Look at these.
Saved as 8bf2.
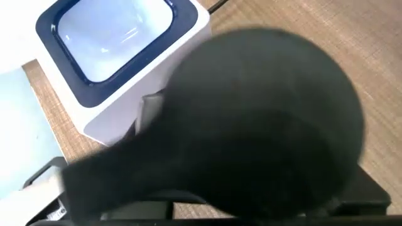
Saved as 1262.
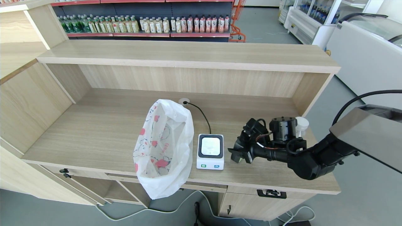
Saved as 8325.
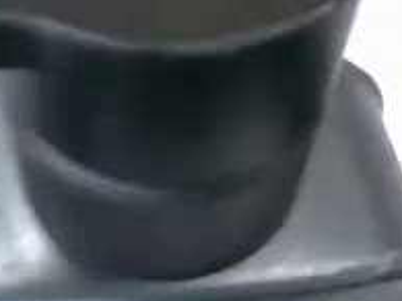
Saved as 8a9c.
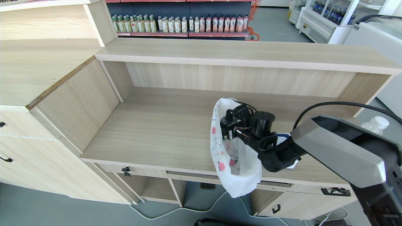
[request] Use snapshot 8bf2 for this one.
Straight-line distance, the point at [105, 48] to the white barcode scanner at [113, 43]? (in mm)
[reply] 6 millimeters.
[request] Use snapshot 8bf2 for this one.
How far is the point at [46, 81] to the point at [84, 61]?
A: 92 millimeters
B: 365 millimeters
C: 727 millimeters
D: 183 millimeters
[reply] A
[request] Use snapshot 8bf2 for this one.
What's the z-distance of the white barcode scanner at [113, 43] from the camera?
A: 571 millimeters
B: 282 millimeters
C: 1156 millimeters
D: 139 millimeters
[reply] D
